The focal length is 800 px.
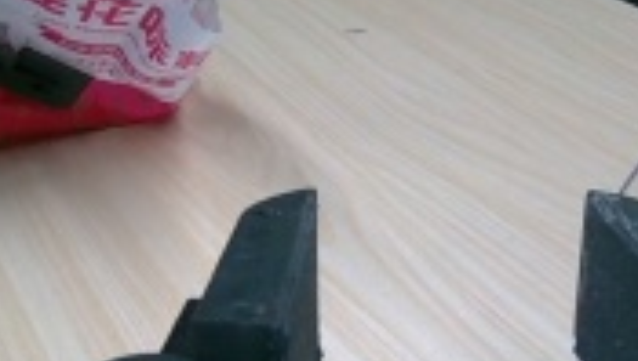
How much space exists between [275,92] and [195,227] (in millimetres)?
135

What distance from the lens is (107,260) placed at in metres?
0.363

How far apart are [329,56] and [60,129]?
0.592 feet

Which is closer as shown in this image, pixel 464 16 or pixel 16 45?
pixel 16 45

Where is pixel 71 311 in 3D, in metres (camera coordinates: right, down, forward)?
(-0.102, 0.055, 0.337)

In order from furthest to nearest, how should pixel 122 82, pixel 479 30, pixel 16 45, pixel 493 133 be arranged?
pixel 479 30 > pixel 493 133 > pixel 122 82 > pixel 16 45

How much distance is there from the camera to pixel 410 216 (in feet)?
1.271

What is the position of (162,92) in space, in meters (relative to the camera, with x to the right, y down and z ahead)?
(-0.083, -0.047, 0.433)

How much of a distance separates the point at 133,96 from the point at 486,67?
22.8cm

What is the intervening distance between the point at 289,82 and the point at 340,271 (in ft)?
0.592

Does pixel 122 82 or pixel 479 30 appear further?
pixel 479 30

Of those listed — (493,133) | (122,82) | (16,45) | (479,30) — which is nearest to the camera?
(16,45)

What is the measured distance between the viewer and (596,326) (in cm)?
9.5

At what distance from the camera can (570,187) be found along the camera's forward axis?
406 mm

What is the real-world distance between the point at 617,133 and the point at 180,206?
252mm

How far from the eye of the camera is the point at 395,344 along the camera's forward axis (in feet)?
1.043

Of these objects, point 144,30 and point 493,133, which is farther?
point 493,133

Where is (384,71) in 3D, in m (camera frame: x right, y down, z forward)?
(0.044, -0.070, 0.513)

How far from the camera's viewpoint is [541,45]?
545mm

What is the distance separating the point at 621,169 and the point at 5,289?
312 millimetres

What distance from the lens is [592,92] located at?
490 millimetres

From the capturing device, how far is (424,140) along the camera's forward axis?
1.457ft

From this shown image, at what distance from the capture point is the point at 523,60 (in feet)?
1.730
